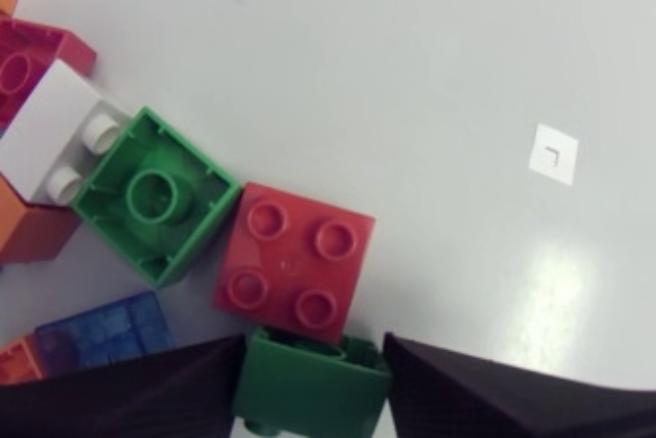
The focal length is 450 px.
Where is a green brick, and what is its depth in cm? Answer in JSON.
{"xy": [309, 389], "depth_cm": 11.3}
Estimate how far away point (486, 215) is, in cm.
12.2
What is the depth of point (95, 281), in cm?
12.1
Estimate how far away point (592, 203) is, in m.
0.122
